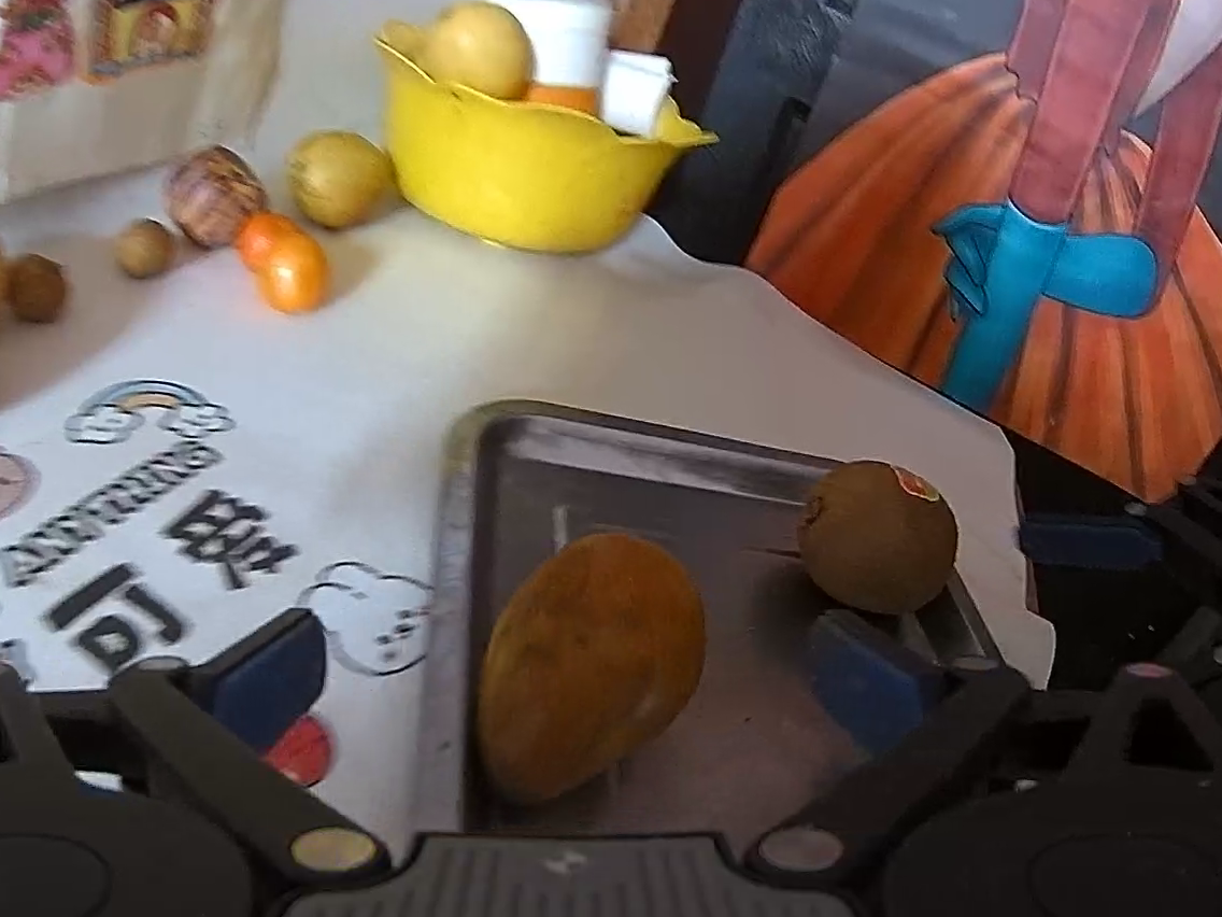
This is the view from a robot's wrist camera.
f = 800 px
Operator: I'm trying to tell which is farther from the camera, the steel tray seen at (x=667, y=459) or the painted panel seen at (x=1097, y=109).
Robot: painted panel
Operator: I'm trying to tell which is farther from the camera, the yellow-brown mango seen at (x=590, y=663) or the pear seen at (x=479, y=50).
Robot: pear
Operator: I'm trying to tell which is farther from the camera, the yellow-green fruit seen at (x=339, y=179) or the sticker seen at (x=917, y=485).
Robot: yellow-green fruit
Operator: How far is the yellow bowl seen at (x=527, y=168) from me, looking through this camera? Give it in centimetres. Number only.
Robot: 41.0
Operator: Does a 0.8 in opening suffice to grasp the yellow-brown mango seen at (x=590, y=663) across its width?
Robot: No
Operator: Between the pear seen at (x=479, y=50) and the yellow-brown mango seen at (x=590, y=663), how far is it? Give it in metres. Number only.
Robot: 0.312
